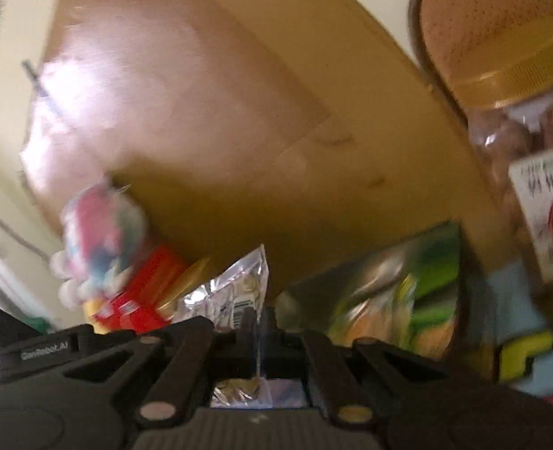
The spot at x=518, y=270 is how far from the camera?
The camera is 0.230 metres from the spot at x=518, y=270.

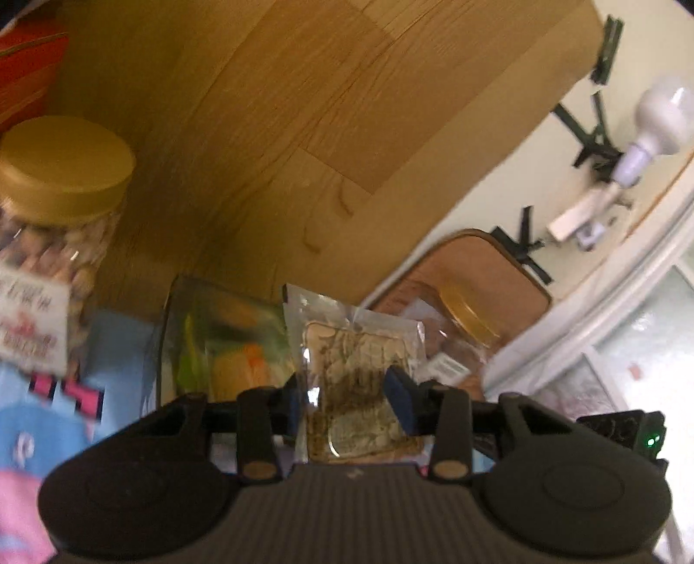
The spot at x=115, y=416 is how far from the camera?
The camera is 0.171 metres from the spot at x=115, y=416.

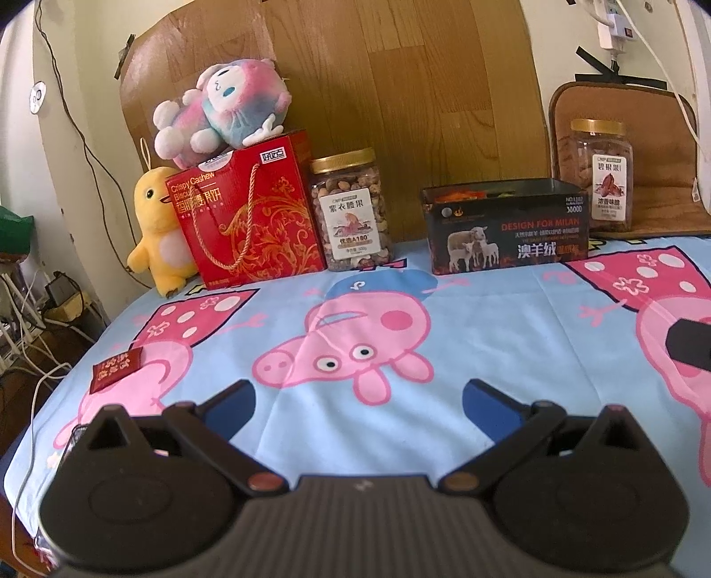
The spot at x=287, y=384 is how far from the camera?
The camera is 0.258 metres from the spot at x=287, y=384.

